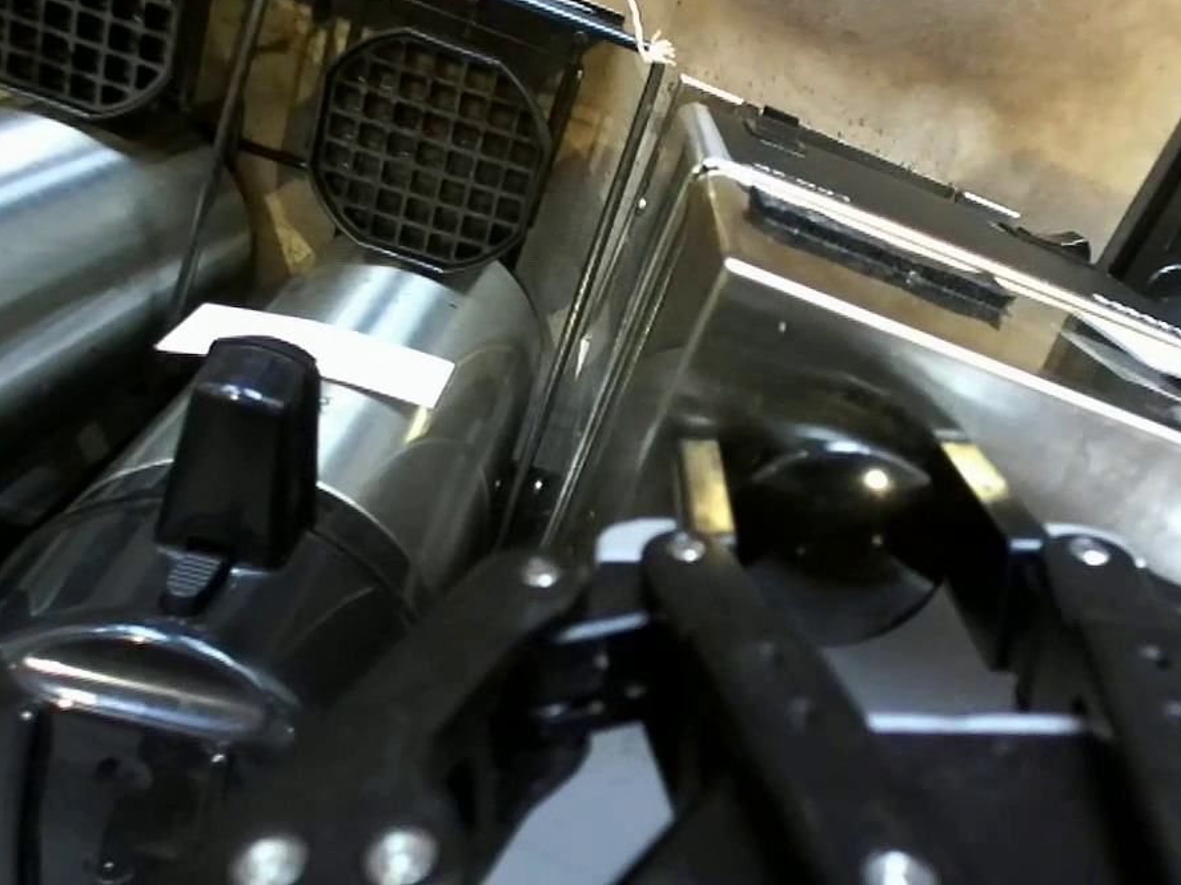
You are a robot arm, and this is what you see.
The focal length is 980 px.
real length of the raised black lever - 2.7in
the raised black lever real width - 1.5in
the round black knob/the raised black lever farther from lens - the raised black lever
